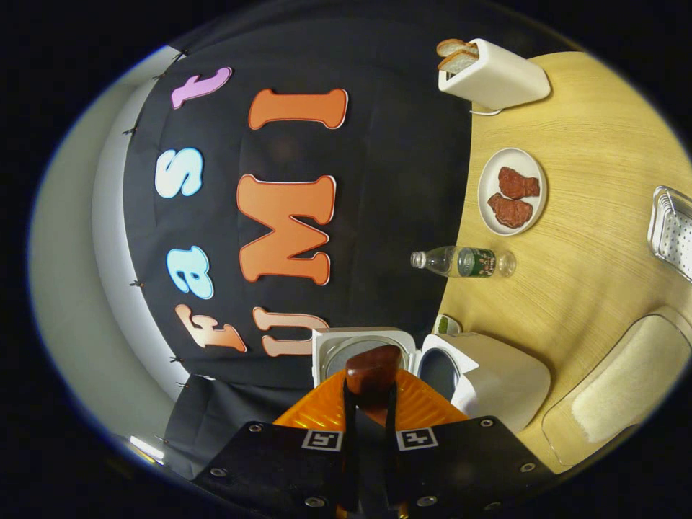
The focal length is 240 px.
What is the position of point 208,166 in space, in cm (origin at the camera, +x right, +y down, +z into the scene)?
(-45.2, -34.0, 59.8)

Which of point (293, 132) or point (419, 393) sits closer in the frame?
point (419, 393)

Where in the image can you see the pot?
(440, 371)

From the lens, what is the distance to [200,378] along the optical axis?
3.287 ft

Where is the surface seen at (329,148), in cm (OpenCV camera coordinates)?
(-5.3, -35.8, 59.5)

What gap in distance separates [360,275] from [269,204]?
1.274ft

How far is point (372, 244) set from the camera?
71.7 centimetres

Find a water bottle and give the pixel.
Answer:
(466, 262)

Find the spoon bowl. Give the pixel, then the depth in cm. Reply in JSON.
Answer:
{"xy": [372, 367], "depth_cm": 10.0}

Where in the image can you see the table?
(595, 129)

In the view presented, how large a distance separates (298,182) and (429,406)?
668 mm

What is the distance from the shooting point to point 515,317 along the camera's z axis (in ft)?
1.234

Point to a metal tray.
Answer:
(678, 234)

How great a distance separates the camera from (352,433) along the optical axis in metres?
0.068

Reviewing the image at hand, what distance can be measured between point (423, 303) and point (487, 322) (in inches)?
13.40

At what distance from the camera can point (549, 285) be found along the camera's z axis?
11.30 inches

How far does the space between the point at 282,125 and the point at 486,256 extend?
2.172 feet

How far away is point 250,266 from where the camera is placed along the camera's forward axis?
736mm

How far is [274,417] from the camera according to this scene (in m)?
0.817

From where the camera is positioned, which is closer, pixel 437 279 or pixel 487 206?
pixel 487 206

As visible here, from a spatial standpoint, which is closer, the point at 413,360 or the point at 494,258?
the point at 494,258

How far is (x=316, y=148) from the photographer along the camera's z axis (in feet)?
1.949
